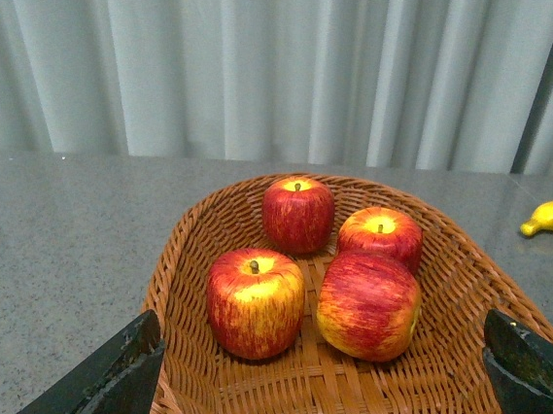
### For my lab report, what is the width of the apple at (256, 286), in cm?
6.2

### At what distance from the camera does the wicker basket at (312, 403) appear, in cm?
23.8

### What's the camera depth reading for the apple at (256, 286), in cm?
23.8

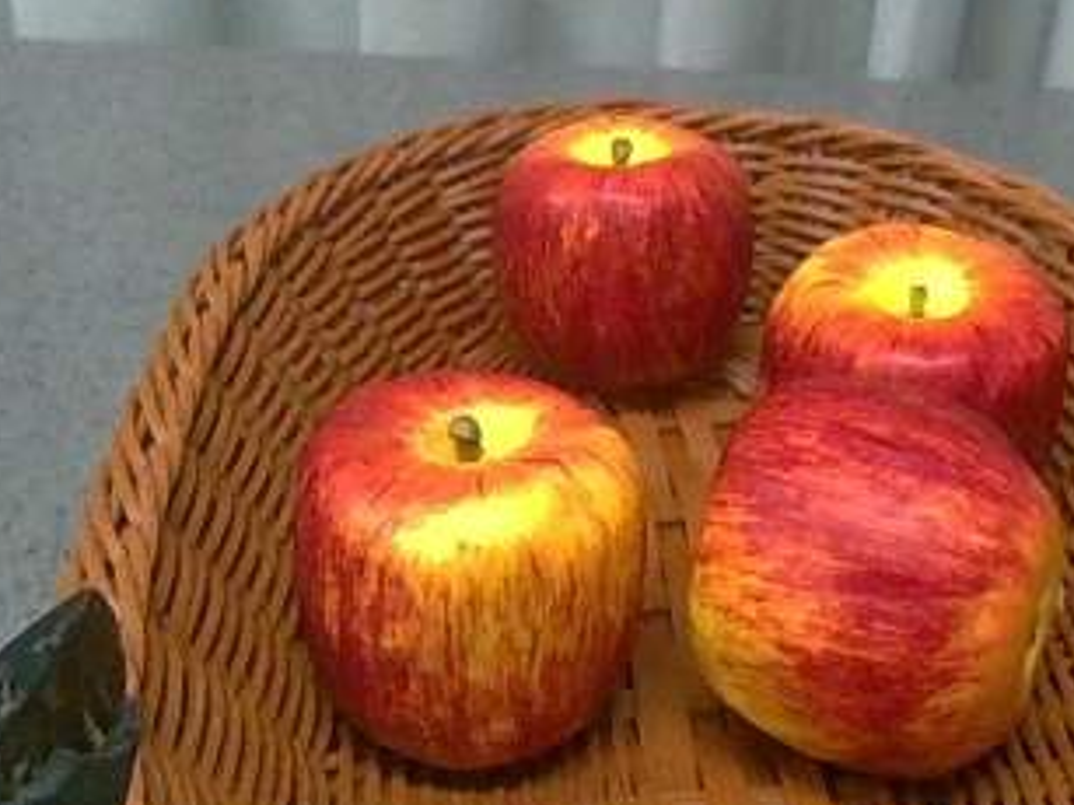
### At what distance from the camera does the apple at (883, 540) appear, in cm?
23.7

